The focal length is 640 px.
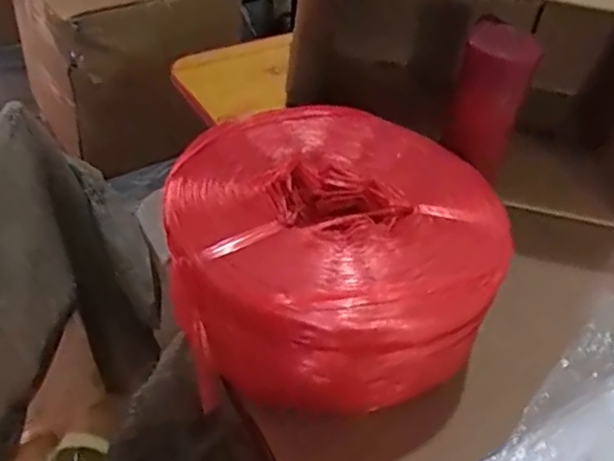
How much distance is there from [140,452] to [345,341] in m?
0.271

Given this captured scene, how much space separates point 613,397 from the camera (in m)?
0.525

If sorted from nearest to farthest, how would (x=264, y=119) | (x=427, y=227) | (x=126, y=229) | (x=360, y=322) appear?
(x=360, y=322), (x=427, y=227), (x=264, y=119), (x=126, y=229)

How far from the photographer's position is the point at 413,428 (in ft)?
1.790

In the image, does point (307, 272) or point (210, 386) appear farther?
point (210, 386)

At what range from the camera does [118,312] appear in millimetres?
1007

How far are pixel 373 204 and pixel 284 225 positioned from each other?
0.322 feet

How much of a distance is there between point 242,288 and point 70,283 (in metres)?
0.555

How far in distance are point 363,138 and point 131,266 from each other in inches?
19.31

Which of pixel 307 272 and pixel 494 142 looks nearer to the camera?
pixel 307 272

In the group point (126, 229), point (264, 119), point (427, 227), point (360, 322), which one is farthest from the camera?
point (126, 229)

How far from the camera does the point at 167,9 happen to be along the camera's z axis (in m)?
1.454

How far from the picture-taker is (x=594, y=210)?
784 mm

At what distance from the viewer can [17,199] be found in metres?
0.808

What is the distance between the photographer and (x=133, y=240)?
0.940m

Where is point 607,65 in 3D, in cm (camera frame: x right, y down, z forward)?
(39.0, -21.4, 85.3)

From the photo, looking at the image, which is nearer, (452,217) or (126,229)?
(452,217)

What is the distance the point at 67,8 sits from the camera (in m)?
1.535

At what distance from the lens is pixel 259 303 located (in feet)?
1.581

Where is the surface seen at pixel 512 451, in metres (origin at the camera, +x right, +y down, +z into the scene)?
(0.152, 0.163, 0.489)

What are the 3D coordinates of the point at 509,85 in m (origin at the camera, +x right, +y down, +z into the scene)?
(0.185, -0.133, 0.598)

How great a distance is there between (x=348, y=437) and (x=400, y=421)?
4.6 centimetres

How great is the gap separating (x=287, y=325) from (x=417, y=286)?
104mm
